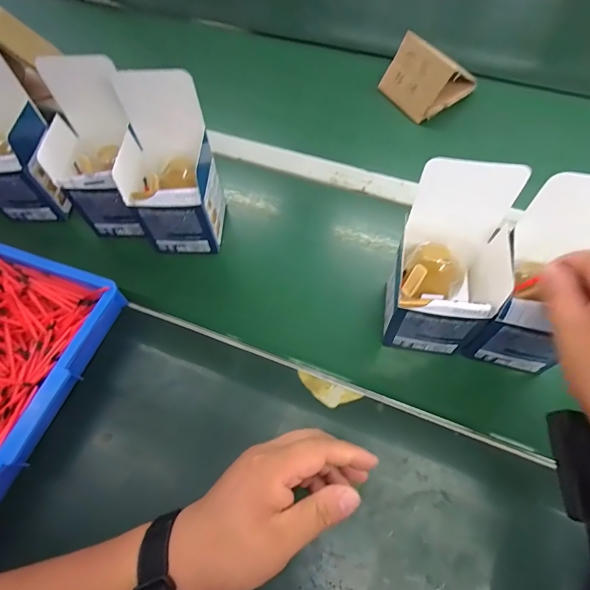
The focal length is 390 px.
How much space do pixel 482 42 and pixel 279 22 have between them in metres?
0.428

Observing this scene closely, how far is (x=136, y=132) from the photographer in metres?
0.438

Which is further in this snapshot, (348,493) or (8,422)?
(8,422)

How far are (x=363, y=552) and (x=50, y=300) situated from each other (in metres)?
0.402

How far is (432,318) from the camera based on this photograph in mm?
352

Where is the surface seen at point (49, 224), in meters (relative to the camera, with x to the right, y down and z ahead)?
(-0.334, -0.095, 0.531)

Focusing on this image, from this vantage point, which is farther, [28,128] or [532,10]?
[532,10]

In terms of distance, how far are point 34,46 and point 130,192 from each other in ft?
1.749

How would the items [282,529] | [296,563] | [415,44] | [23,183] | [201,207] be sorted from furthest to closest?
[415,44] > [23,183] > [201,207] > [296,563] > [282,529]

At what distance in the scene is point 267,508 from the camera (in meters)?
0.256

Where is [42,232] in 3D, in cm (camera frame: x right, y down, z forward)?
(-34.8, -8.6, 53.8)

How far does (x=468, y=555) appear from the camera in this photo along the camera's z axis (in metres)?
0.331

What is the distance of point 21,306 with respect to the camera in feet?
1.370

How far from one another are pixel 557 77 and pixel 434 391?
1.835ft

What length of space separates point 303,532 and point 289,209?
0.977m

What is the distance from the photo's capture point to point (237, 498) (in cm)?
26.1

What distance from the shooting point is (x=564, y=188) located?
303 mm

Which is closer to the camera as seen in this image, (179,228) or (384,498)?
(384,498)

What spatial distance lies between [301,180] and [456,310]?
854 mm

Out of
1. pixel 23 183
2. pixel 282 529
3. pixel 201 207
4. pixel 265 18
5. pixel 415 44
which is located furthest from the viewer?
pixel 265 18

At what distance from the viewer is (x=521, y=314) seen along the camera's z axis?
1.105ft

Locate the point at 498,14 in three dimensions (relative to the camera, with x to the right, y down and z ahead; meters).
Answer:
(0.414, -0.570, 0.791)

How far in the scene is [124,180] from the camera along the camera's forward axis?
0.411 metres
